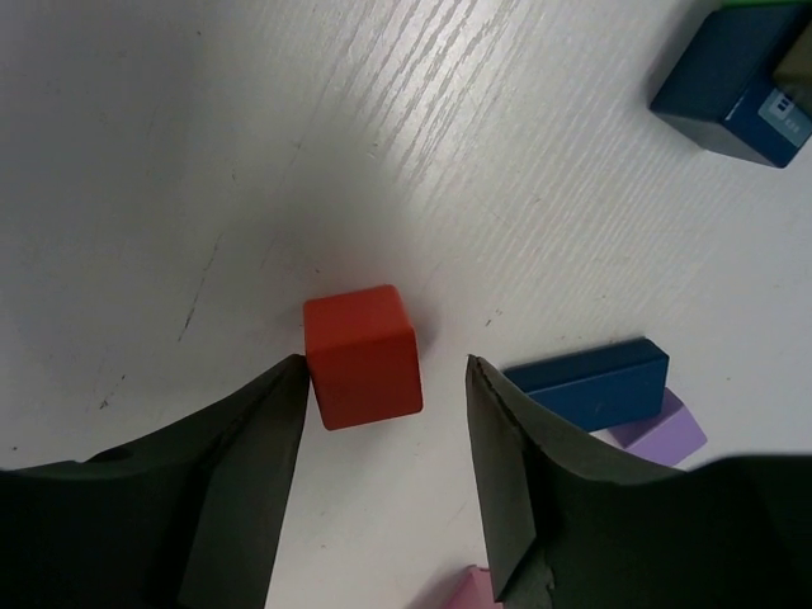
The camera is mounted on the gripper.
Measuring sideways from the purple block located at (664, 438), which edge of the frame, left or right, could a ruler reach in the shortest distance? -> right
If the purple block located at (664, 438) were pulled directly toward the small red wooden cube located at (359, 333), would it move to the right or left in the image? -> left
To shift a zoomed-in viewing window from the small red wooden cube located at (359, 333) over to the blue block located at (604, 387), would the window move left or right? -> right
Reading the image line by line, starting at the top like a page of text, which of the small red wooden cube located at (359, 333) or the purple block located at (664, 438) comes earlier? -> the small red wooden cube
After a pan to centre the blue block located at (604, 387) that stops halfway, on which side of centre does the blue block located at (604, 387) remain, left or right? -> right
